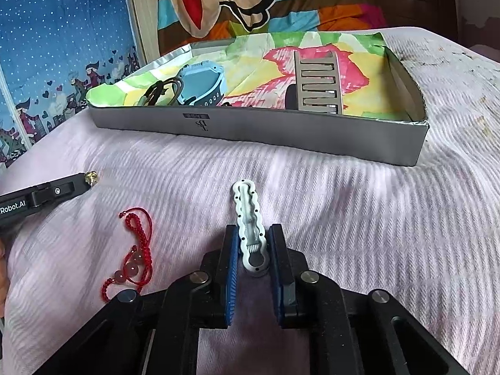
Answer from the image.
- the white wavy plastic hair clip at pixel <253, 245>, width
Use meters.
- I'd say 0.012 m.
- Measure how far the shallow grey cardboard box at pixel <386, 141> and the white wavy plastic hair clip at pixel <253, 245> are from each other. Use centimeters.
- Close to 9.9 cm.
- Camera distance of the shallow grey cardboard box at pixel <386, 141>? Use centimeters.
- 12.5 cm from the camera.
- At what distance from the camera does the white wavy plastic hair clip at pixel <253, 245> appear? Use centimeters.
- Depth: 10.7 cm.
